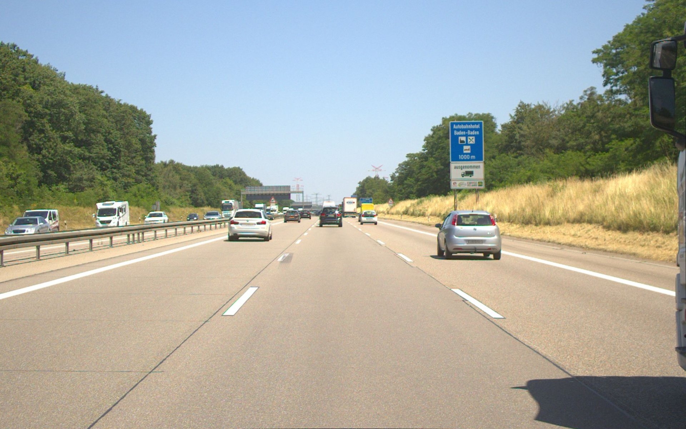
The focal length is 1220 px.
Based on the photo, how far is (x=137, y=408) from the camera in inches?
367

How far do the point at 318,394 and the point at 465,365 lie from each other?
227cm

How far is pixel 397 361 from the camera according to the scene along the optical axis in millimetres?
12232

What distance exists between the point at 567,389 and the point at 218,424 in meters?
3.38

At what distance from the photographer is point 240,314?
17679 millimetres

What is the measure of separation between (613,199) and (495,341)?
43641 millimetres

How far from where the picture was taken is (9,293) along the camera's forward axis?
21.2 meters

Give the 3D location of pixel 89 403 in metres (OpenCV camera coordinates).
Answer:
(-1.95, 1.49, 9.50)

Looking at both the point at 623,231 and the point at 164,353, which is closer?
the point at 164,353

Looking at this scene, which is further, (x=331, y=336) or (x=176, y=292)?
(x=176, y=292)

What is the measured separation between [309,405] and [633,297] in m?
13.0

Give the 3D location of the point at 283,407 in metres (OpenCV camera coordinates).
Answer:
(-0.43, 1.49, 9.32)

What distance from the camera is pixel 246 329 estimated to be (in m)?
15.2

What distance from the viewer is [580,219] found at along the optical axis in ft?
203

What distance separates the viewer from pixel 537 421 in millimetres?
8877

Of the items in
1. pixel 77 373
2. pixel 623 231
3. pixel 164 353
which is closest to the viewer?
pixel 77 373

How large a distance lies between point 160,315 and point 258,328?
2.16 meters

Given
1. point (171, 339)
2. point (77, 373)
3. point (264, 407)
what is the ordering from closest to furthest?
point (264, 407) < point (77, 373) < point (171, 339)

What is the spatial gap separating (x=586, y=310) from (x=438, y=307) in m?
2.26

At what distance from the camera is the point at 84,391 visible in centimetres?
1007

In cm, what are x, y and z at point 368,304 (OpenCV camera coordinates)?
(45, 148, 1932)

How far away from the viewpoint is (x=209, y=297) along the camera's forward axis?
20.6 m
